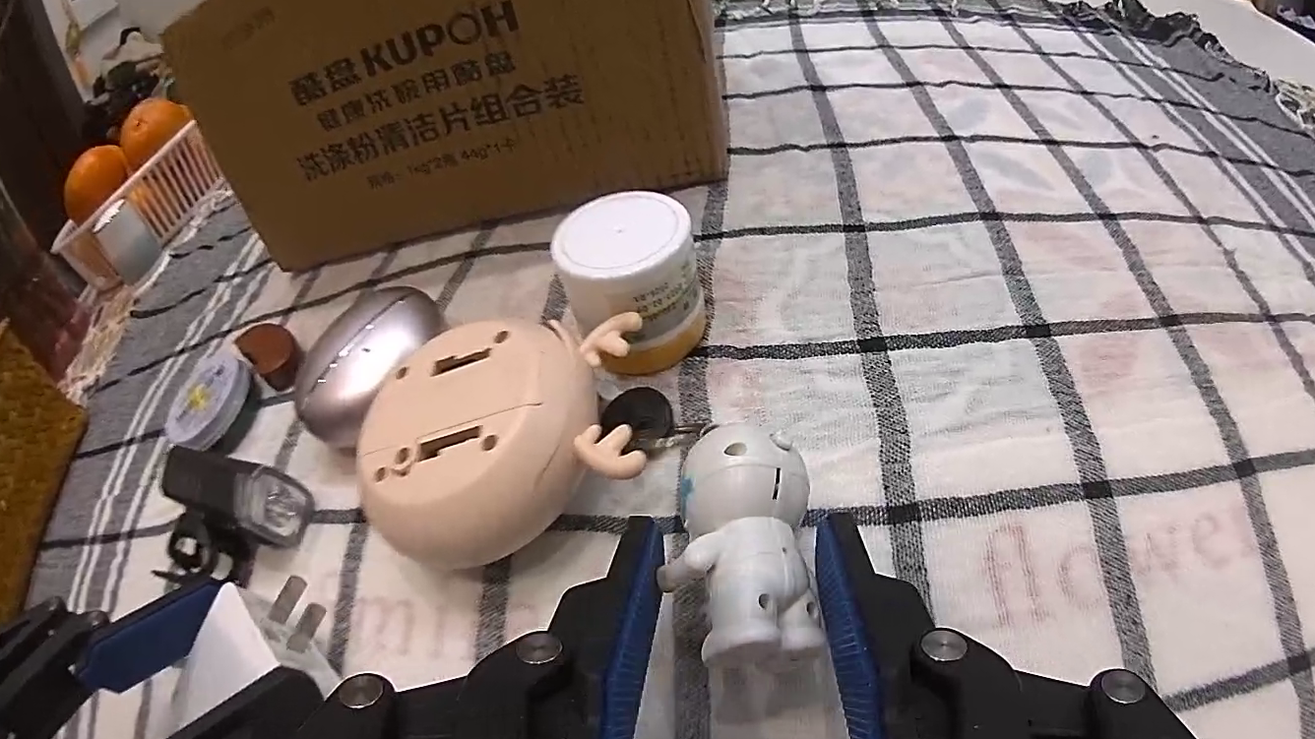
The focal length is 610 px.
If this picture were rotated 90 degrees clockwise, which of the robot figurine or the white cylindrical jar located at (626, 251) would be further left?
the robot figurine

If I pad the canvas so the checked cloth located at (1123, 376) ends up centred, which side needs the extra padding, left or right?
right

